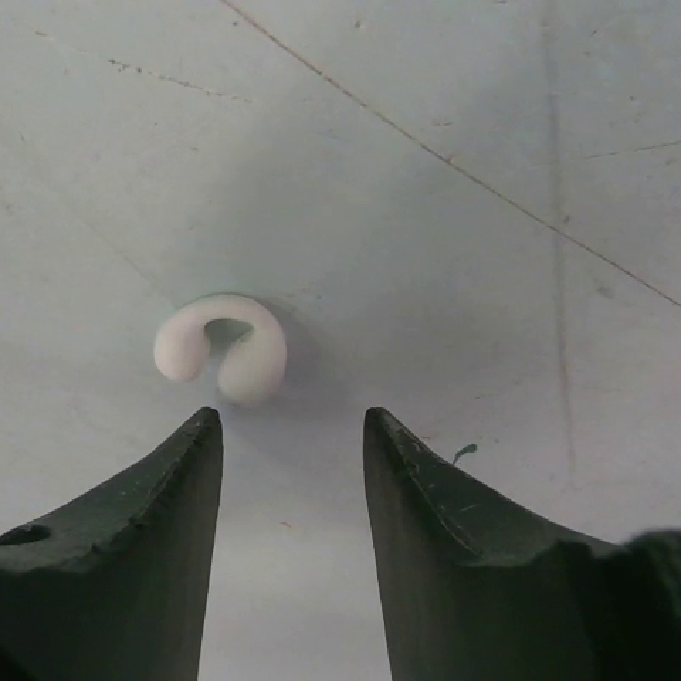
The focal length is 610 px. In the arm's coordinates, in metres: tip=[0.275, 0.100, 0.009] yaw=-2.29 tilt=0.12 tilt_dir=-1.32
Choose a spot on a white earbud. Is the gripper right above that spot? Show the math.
White earbud: pixel (254, 361)
Going straight down, the gripper lands at: (287, 395)
Error right in the image ≈ -0.008 m
Error up in the image ≈ 0.018 m
Image right, in the arm's axes = (cos(yaw), sin(yaw)) = (cos(-2.29), sin(-2.29)) = (-0.659, -0.752)
Image up, in the arm's axes = (-sin(yaw), cos(yaw)) = (0.752, -0.659)
Move = error right × image right + error up × image up = -0.008 × (-0.659, -0.752) + 0.018 × (0.752, -0.659) = (0.019, -0.006) m
Target = tip + move = (0.275, 0.100) + (0.019, -0.006) = (0.294, 0.094) m
Length of the move = √(0.019² + (-0.006)²) = 0.01992 m
Lined up (within 0.02 m)? 0.01992 < 0.02, so yes
